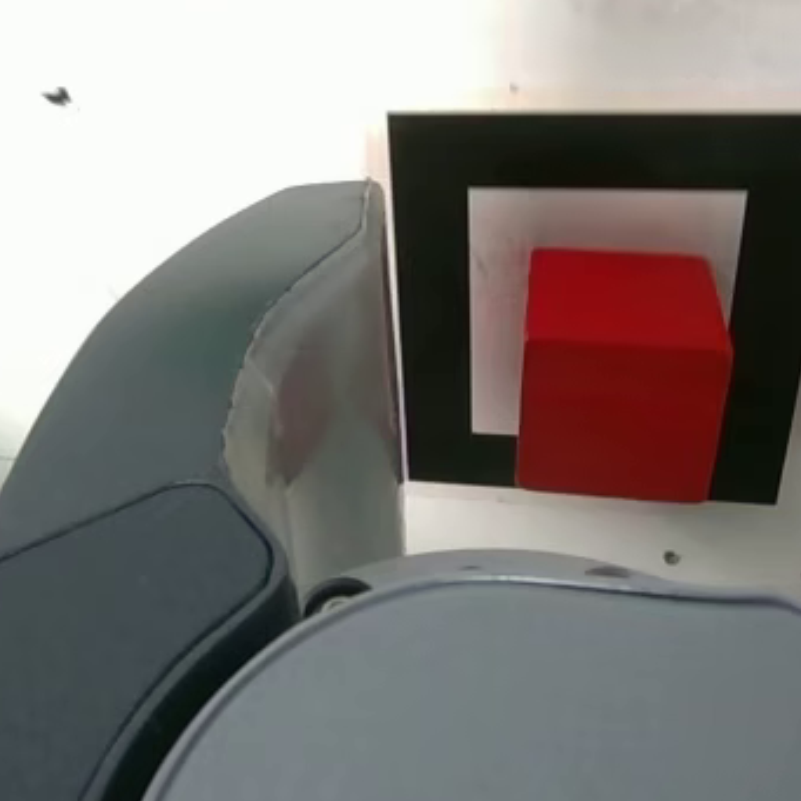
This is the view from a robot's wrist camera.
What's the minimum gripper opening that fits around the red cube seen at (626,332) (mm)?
The red cube seen at (626,332): about 39mm.
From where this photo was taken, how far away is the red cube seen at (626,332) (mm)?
The camera is 183mm from the red cube seen at (626,332).
